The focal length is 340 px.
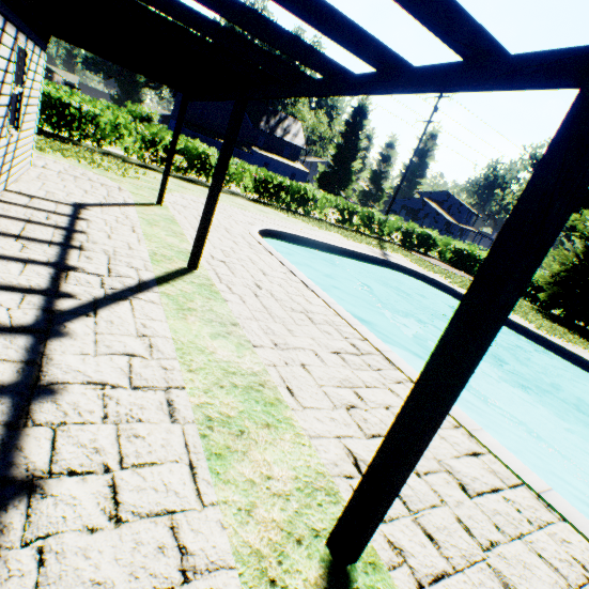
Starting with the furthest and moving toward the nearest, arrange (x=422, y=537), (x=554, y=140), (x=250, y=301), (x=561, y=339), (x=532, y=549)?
(x=561, y=339) > (x=250, y=301) > (x=532, y=549) > (x=422, y=537) > (x=554, y=140)

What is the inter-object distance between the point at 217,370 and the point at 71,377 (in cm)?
133

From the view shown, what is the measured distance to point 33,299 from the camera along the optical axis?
3.47 meters

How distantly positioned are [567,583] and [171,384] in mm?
3526

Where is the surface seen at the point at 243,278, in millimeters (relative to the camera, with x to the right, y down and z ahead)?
(-996, -317, 6519)

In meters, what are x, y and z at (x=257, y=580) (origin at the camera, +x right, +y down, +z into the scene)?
(-0.21, 1.60, 1.97)

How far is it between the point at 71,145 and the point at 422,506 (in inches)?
645

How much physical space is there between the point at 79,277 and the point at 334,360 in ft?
11.5

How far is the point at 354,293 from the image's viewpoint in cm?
1655

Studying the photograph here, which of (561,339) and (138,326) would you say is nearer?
(138,326)

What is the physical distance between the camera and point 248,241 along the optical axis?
9605 millimetres

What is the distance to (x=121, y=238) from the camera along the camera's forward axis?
19.8ft

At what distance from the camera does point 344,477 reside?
292 centimetres

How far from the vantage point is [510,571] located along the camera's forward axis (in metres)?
2.72

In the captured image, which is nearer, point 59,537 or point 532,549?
point 59,537

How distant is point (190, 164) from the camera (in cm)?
1757

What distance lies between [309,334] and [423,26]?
4.08 m

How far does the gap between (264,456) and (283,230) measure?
36.9 ft

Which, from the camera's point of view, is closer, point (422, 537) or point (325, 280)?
point (422, 537)

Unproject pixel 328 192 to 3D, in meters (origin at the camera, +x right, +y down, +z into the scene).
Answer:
(5.19, -15.77, 52.55)

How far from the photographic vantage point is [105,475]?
7.05ft

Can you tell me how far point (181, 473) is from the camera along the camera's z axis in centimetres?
237

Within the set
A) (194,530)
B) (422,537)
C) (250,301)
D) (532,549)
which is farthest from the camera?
(250,301)
